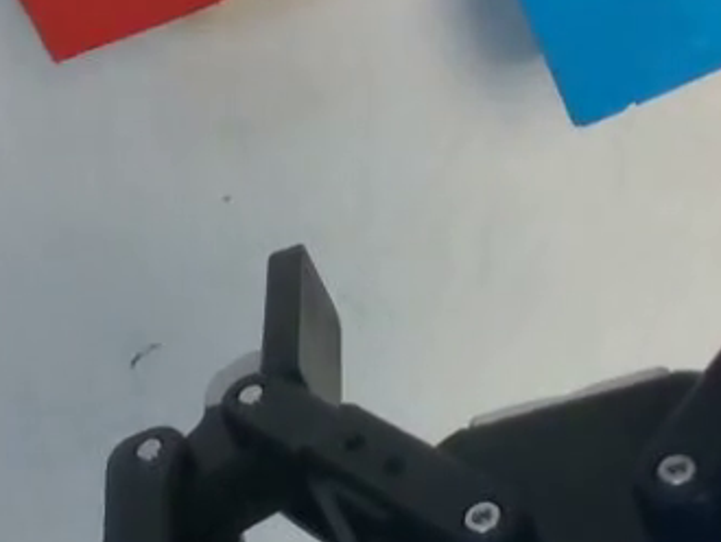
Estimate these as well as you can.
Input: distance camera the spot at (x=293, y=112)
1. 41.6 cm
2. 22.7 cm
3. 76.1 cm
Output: 1
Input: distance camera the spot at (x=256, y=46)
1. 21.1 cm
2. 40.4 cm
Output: 2
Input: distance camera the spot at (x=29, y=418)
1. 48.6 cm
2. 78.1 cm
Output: 1
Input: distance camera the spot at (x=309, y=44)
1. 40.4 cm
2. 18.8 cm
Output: 1
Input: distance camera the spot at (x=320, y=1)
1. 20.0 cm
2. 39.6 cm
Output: 2
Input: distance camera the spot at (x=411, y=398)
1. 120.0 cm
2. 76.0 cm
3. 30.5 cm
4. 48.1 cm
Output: 4
